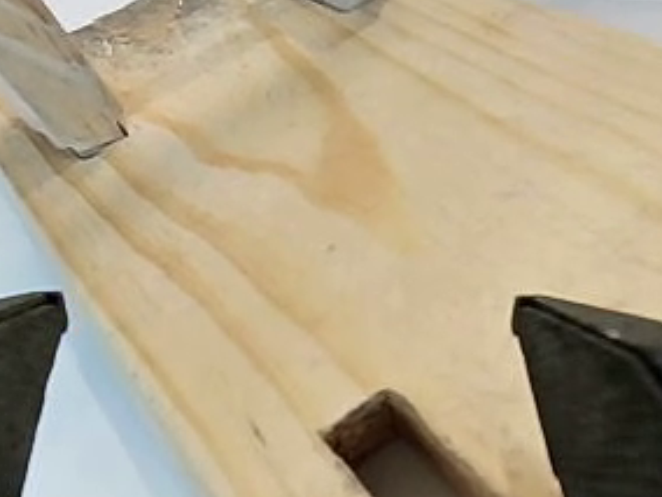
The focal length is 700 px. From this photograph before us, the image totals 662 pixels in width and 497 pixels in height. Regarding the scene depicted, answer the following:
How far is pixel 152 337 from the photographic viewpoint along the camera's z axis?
13.0cm

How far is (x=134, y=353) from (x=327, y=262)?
4.0cm

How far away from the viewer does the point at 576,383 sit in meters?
0.081

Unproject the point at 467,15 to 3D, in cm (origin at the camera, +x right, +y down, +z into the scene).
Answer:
(3.6, -6.2, 19.4)

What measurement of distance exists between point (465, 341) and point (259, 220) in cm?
5.2

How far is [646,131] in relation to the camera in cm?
14.9

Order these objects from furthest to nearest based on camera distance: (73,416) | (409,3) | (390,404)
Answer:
(409,3), (73,416), (390,404)

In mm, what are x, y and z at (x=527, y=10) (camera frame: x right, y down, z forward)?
(51, -62, 190)

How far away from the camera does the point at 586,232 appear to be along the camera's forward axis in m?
0.132

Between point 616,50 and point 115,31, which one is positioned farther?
point 115,31

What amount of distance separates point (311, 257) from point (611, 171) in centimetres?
6.1

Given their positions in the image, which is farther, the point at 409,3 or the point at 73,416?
the point at 409,3

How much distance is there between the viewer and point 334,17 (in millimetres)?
204

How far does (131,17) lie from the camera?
0.740ft

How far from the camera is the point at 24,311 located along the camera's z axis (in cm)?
8.6

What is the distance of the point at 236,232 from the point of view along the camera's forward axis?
14.6cm

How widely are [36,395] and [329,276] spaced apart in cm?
6.1

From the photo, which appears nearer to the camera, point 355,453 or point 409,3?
point 355,453

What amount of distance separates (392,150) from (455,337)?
5.3 centimetres

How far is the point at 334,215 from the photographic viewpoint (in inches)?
5.71

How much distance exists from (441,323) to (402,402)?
1.7 cm

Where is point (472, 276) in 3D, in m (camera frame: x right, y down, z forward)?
(0.025, 0.005, 0.128)

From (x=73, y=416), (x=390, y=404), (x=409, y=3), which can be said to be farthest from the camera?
(x=409, y=3)
